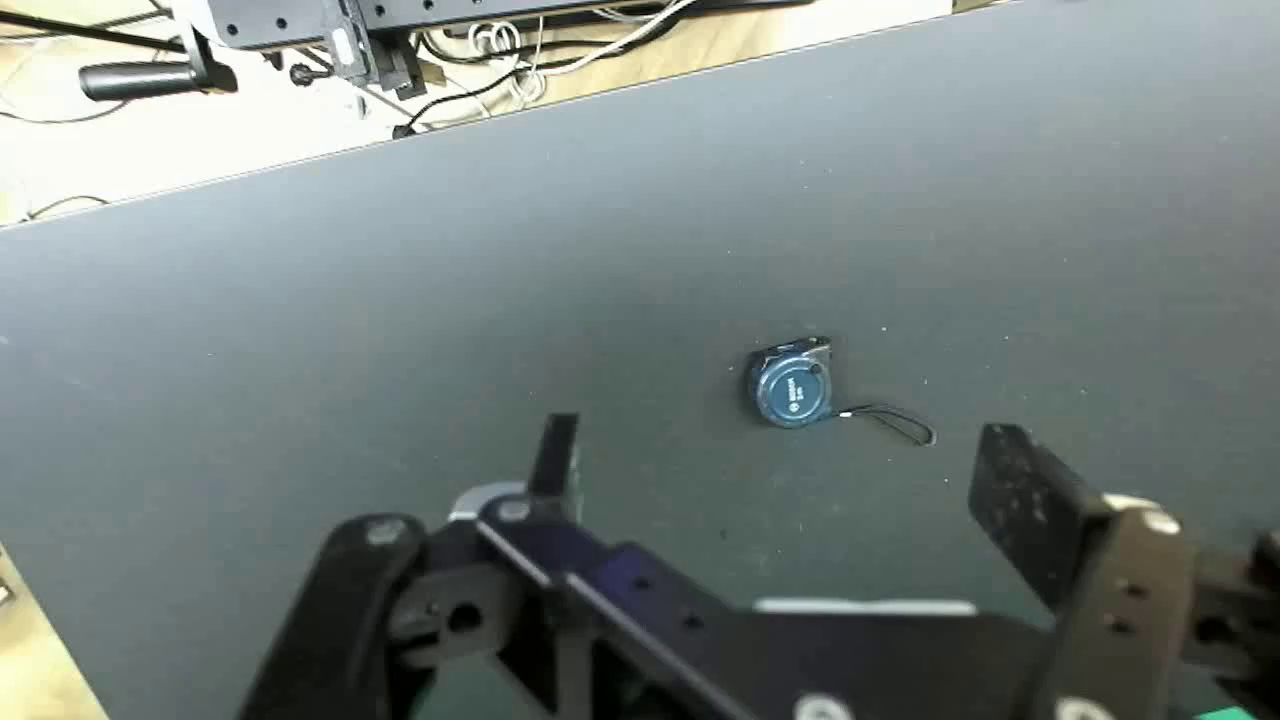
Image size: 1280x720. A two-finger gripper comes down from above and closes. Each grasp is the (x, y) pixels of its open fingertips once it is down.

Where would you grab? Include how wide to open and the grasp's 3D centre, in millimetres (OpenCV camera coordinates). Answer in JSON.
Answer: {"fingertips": [[745, 410], [839, 342]], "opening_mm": 88, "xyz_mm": [113, 10, 561]}

